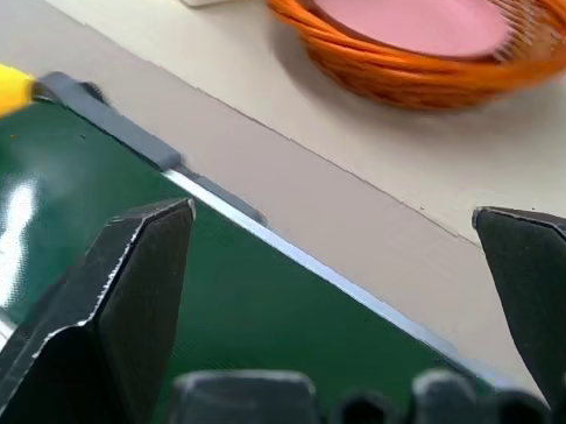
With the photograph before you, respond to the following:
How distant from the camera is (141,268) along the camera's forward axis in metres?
0.072

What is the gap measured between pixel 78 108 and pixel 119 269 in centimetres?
16.2

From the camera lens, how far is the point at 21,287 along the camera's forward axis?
0.143 meters

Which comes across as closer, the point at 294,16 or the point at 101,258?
the point at 101,258

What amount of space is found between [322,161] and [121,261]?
0.214 m

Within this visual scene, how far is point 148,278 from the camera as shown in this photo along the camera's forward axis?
0.074 m

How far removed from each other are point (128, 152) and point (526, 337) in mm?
159

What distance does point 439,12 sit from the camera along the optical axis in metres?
0.385

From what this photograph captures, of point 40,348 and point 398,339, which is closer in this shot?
point 40,348

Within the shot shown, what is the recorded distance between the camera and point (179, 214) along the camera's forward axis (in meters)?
0.091

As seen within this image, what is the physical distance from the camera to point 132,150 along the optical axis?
19.1 centimetres

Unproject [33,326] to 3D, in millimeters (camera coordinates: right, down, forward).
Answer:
(-31, 14, 59)

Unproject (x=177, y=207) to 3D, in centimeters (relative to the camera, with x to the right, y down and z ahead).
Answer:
(-2.0, -0.1, 9.1)

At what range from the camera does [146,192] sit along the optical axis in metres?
0.175

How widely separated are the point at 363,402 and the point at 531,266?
4.5 cm

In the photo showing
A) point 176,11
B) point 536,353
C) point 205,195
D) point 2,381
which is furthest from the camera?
point 176,11

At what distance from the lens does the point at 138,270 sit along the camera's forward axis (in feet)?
0.230
